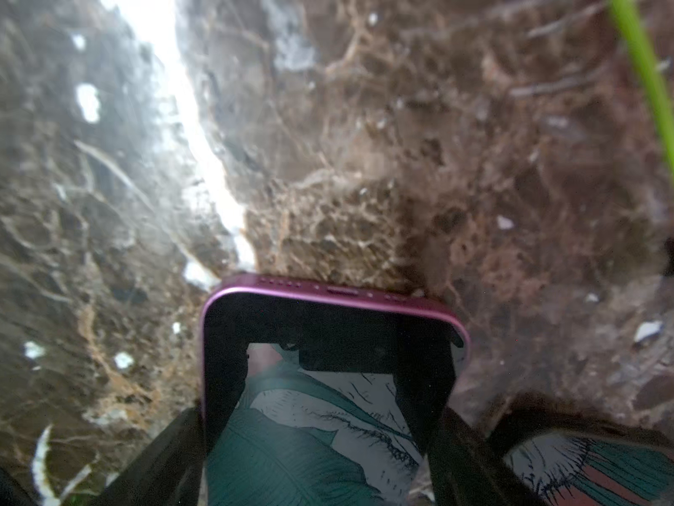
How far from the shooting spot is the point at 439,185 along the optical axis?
0.070m

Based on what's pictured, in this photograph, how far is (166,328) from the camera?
0.256 feet

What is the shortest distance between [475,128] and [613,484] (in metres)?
0.139

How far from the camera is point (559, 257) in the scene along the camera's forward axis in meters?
0.080

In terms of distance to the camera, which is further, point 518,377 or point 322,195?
point 518,377

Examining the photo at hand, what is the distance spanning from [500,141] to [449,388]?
6.2cm

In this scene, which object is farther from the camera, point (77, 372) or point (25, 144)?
point (77, 372)

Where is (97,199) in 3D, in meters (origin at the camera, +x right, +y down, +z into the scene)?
(-0.057, -0.012, 0.063)

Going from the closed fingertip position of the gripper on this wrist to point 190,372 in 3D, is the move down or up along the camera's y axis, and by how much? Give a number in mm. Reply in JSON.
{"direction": "up", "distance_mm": 18}

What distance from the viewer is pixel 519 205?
2.89 inches

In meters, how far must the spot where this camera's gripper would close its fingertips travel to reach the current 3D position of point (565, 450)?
0.088

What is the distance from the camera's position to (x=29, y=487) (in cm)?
10.1

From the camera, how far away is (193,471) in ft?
0.259

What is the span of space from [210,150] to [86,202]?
1.30 inches

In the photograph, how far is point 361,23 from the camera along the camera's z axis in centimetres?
5.6

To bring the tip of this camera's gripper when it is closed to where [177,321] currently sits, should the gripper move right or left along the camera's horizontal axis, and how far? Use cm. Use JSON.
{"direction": "left", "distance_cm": 3.8}

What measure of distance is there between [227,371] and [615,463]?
140mm

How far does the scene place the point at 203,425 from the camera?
8.3 centimetres

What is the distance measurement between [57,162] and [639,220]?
140 millimetres

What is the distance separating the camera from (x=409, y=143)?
0.065 metres

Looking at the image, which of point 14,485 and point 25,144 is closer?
point 25,144

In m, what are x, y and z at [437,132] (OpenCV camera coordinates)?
(0.022, -0.024, 0.065)

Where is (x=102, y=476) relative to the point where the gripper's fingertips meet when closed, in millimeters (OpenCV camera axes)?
(-85, 30, 8)

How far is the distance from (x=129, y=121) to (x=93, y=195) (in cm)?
1.9

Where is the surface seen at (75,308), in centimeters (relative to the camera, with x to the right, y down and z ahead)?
(-7.4, 1.5, 7.3)
